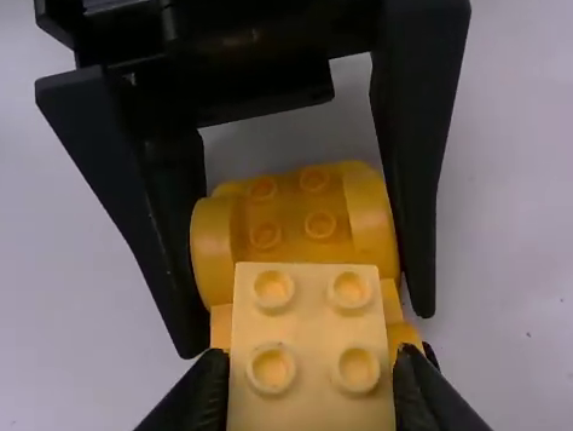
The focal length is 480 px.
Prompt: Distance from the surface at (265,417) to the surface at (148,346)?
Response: about 7.5 cm

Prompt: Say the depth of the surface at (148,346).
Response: about 15.1 cm

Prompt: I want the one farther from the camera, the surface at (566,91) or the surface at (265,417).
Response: the surface at (566,91)

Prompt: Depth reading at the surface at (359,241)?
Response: about 11.8 cm

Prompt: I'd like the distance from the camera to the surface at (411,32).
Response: about 9.6 cm

